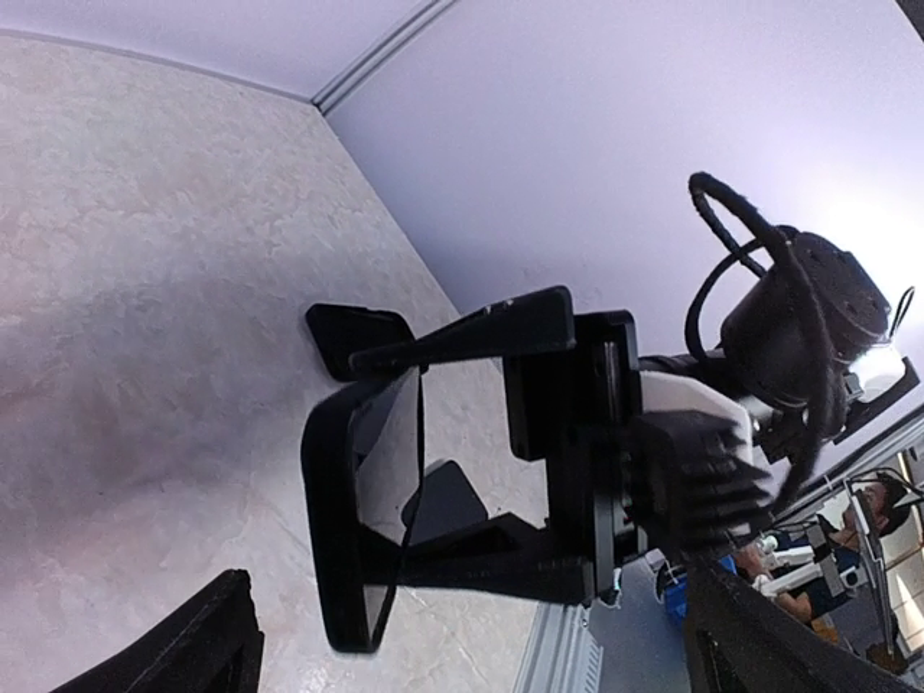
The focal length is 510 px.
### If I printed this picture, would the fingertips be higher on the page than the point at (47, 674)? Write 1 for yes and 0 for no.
1

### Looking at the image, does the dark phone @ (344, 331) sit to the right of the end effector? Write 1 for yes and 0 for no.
0

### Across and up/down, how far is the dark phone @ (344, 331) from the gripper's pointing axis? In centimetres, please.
10.9 centimetres left; 10.2 centimetres down

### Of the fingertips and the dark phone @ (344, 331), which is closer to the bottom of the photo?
the fingertips

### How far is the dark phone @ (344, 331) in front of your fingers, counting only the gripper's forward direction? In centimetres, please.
35.8 centimetres

